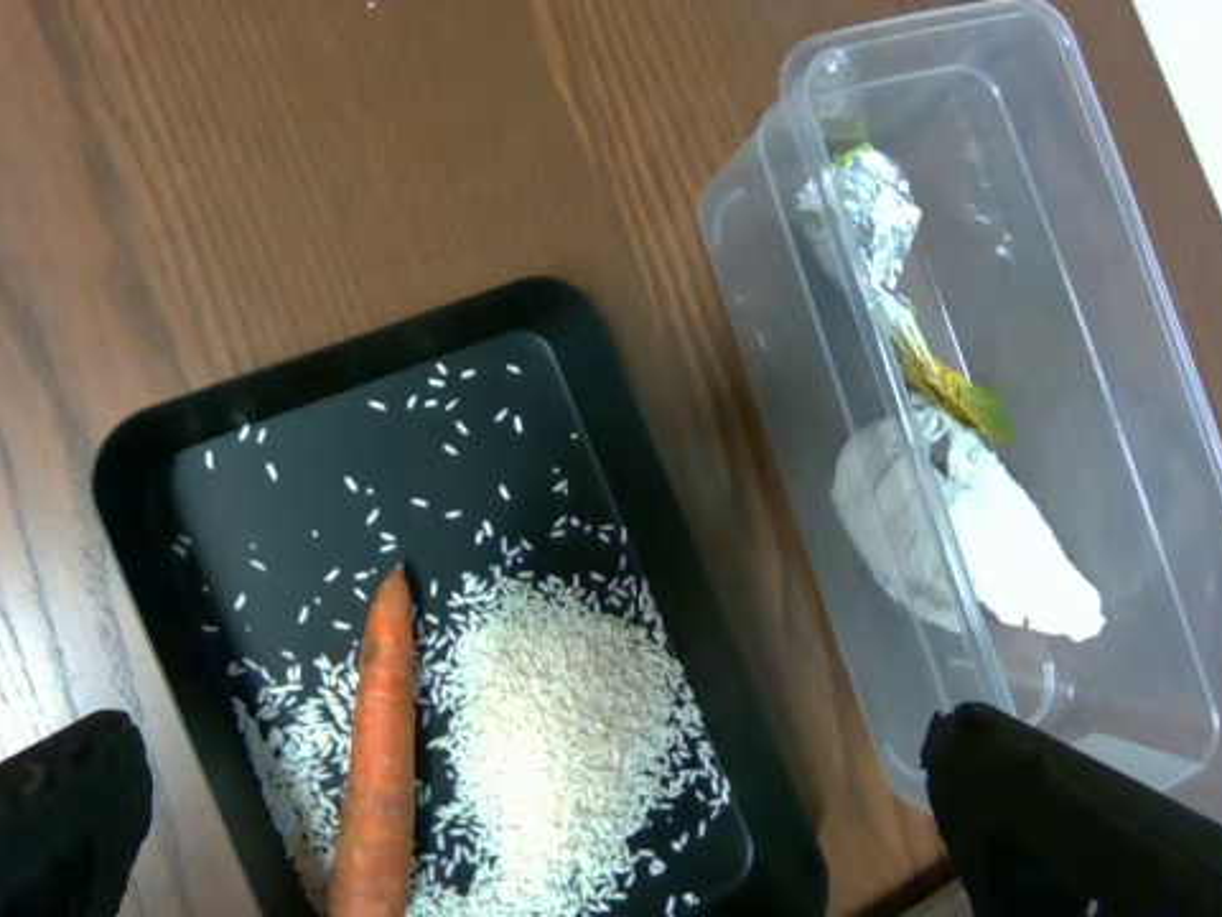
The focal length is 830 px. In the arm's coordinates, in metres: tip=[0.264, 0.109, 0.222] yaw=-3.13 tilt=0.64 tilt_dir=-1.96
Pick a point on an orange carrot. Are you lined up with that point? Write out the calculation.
Orange carrot: pixel (378, 824)
Where the gripper would land if lowered straight down: (359, 617)
Gap right in the picture ≈ 0.007 m
Gap up in the picture ≈ -0.071 m
Picture right, in the arm's axes = (cos(yaw), sin(yaw)) = (cos(-3.13), sin(-3.13)) = (-1.000, -0.012)
Picture up, in the arm's axes = (-sin(yaw), cos(yaw)) = (0.012, -1.000)
Move = gap right × picture right + gap up × picture up = 0.007 × (-1.000, -0.012) + (-0.071) × (0.012, -1.000) = (-0.008, 0.071) m
New position = tip + move = (0.264, 0.109) + (-0.008, 0.071) = (0.256, 0.180) m
Length of the move = √((-0.008)² + 0.071²) = 0.071 m
Lined up (within 0.02 m)? 0.071 ≥ 0.02, so no
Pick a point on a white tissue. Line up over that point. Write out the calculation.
White tissue: pixel (1032, 589)
Where the gripper would land if lowered straight down: (359, 617)
Gap right in the picture ≈ 0.280 m
Gap up in the picture ≈ 0.013 m
Picture right, in the arm's axes = (cos(yaw), sin(yaw)) = (cos(-3.13), sin(-3.13)) = (-1.000, -0.012)
Picture up, in the arm's axes = (-sin(yaw), cos(yaw)) = (0.012, -1.000)
Move = gap right × picture right + gap up × picture up = 0.280 × (-1.000, -0.012) + 0.013 × (0.012, -1.000) = (-0.280, -0.016) m
New position = tip + move = (0.264, 0.109) + (-0.280, -0.016) = (-0.016, 0.093) m
Length of the move = √((-0.280)² + (-0.016)²) = 0.280 m
Lined up before moving (within 0.02 m)? 0.280 ≥ 0.02, so no
